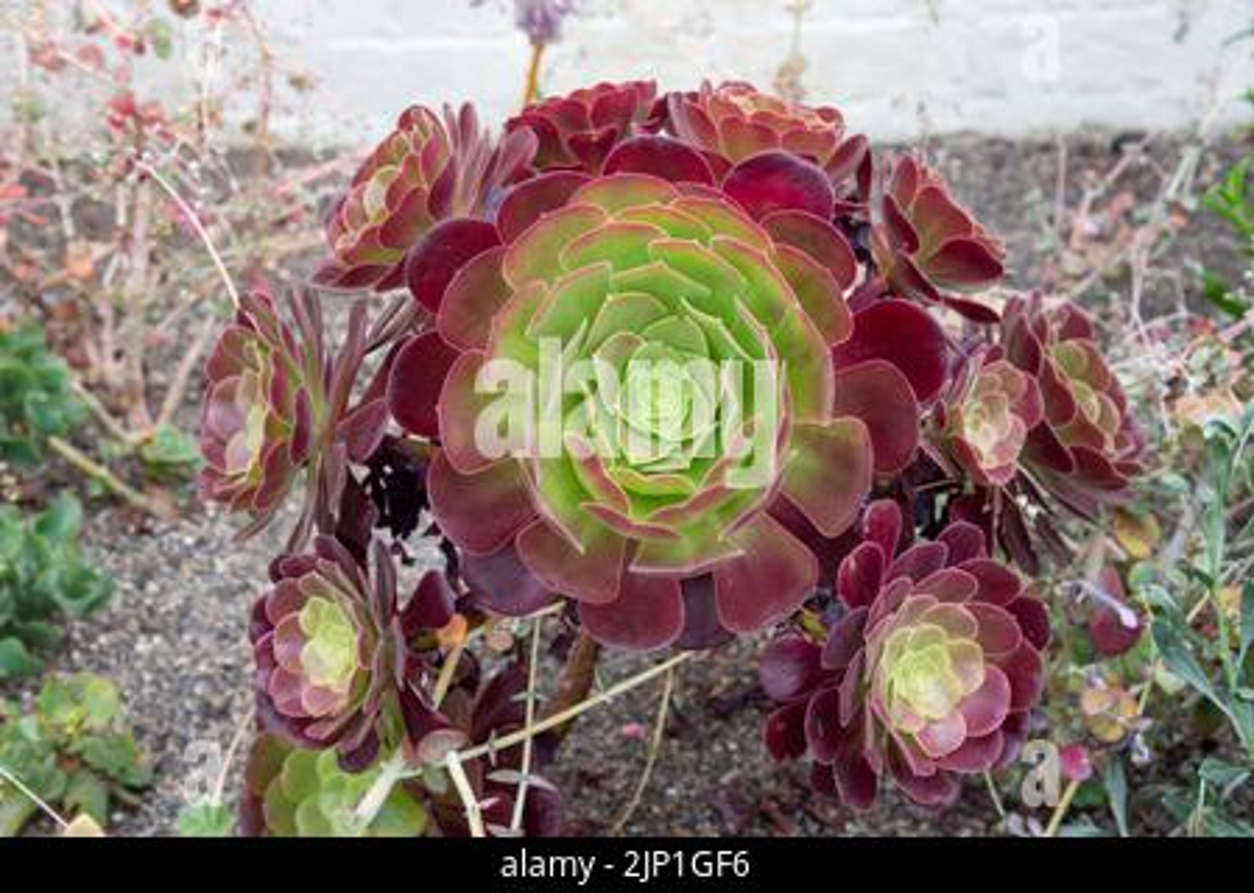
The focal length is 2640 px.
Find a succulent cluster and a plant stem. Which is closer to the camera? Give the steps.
Succulent cluster: pixel (654, 442), depth ≈ 93.9 cm
Plant stem: pixel (573, 710), depth ≈ 117.5 cm
Depths: 93.9 < 117.5
Closer to the camera: succulent cluster
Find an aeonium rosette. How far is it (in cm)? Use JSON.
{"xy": [652, 389], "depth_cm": 94.5}
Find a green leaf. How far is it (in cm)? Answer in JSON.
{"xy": [1182, 659], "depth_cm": 115.0}
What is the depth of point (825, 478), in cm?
97.1
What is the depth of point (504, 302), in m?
0.98
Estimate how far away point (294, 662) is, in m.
1.07
